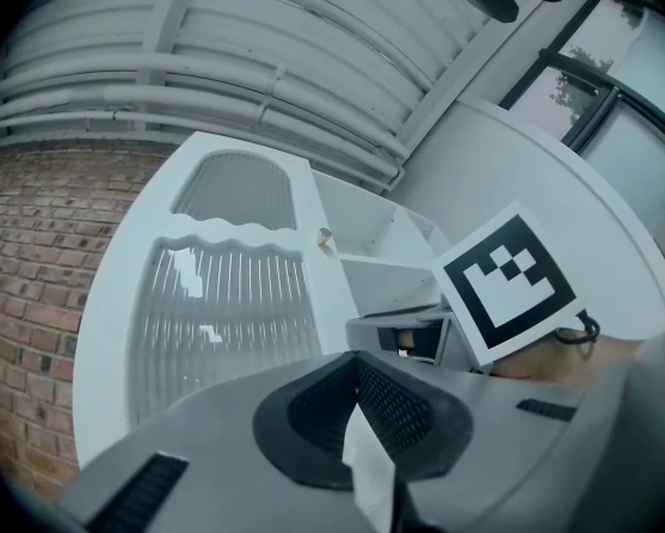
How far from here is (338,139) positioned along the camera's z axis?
0.93 meters

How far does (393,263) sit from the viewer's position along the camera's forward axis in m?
0.39

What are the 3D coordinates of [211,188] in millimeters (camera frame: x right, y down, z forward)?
(-199, -125, 256)

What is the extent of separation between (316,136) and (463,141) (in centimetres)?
99.3

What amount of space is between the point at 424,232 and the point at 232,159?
81.9cm

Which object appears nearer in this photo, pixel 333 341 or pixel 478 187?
pixel 333 341

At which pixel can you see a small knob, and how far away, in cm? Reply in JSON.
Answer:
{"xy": [322, 239], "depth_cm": 27.1}

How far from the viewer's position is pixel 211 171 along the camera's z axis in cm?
27.7

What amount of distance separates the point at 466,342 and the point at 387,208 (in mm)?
653

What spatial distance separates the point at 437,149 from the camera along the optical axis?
107.4cm

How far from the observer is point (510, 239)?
69 mm

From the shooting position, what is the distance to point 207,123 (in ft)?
2.25

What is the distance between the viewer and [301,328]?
200 mm

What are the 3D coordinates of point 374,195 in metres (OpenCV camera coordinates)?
(0.145, -0.254, 0.601)

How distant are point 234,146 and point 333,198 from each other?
1.077ft

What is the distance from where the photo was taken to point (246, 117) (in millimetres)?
715

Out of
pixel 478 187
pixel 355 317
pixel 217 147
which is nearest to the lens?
pixel 355 317

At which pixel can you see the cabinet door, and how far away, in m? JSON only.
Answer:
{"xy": [226, 307], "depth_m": 0.178}

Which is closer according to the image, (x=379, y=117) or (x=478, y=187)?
(x=478, y=187)
